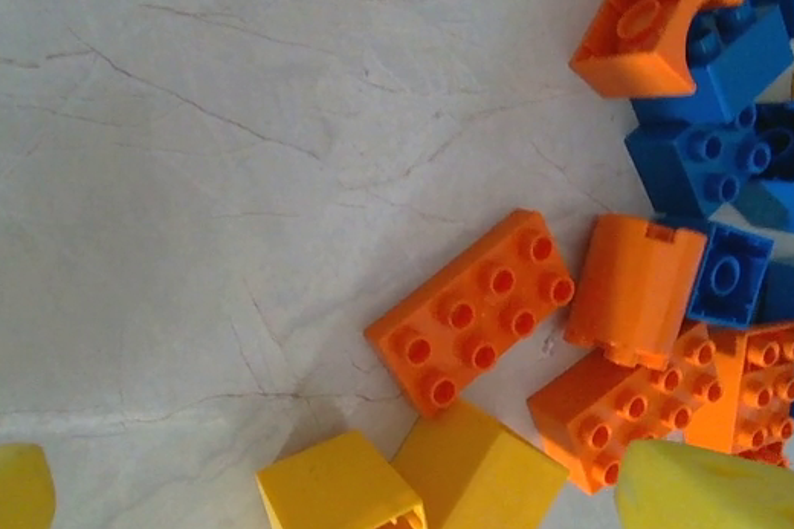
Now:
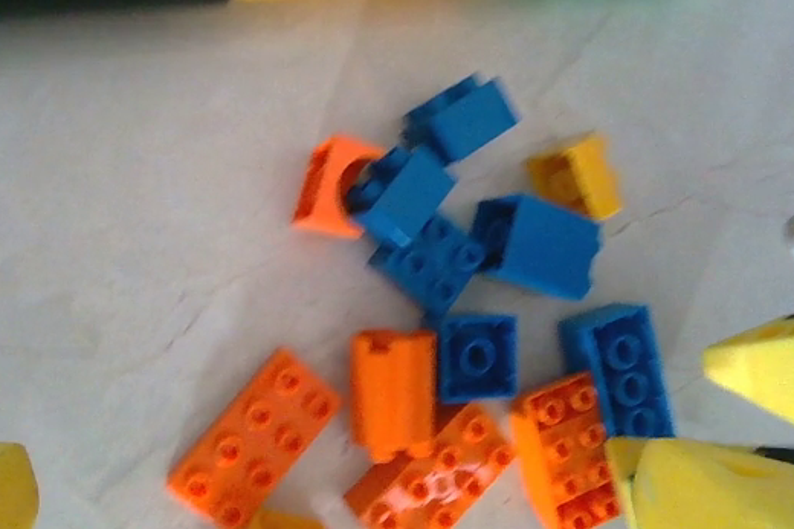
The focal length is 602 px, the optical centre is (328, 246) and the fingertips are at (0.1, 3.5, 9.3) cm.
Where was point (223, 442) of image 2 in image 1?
[454, 305]
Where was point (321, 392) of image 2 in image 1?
[560, 273]
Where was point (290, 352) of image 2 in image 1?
[540, 217]
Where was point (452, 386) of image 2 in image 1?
[697, 300]
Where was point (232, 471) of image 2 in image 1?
[458, 340]
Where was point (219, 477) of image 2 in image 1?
[437, 344]
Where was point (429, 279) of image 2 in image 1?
[717, 171]
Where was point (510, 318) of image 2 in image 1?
[767, 241]
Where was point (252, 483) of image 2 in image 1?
[474, 360]
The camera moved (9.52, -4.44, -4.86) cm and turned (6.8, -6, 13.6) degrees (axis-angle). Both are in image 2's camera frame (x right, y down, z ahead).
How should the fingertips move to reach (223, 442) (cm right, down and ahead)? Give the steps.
In image 1: (454, 305)
Lens distortion: small
Corrected for the turn = (454, 305) rotated by (-6.8, 6, -13.6) degrees = (543, 340)
Shift in x = 543 − 223 = 320 px
Pixels from centre = 543 − 328 = 215 px
Depth = (focal length × move right − pixels from centre × move ahead) / shift = (602 × 9.52 − 215 × (-4.86)) / 320 = (5731.04 − (-1044.9)) / 320 = 6775.94 / 320 = 21.2 cm
Right of the camera = (x − centre x) × depth / focal length = (223 − 328) × 21.2 / 602 = -3.7 cm
Down from the camera = (y − centre y) × depth / focal length = (442 − 246) × 21.2 / 602 = 6.9 cm
From the fingertips = (right, down, depth) − fingertips = (-3.7, 6.9, 21.2) − (0.1, 3.5, 9.3) = (-3.8, 3.4, 11.9) cm
If I closed now, would that point be between the fingertips? no
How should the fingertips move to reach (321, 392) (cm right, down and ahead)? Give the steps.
In image 1: (560, 273)
Lens distortion: small
Corrected for the turn = (560, 273) rotated by (-6.8, 6, -13.6) degrees = (646, 281)
Shift in x = 646 − 321 = 325 px
Pixels from centre = 646 − 328 = 318 px
Depth = (focal length × move right − pixels from centre × move ahead) / shift = (602 × 9.52 − 318 × (-4.86)) / 325 = (5731.04 − (-1545.48)) / 325 = 7276.52 / 325 = 22.4 cm
Right of the camera = (x − centre x) × depth / focal length = (321 − 328) × 22.4 / 602 = -0.3 cm
Down from the camera = (y − centre y) × depth / focal length = (392 − 246) × 22.4 / 602 = 5.4 cm
From the fingertips = (right, down, depth) − fingertips = (-0.3, 5.4, 22.4) − (0.1, 3.5, 9.3) = (-0.4, 1.9, 13.1) cm
If I closed now, would that point be between the fingertips? no
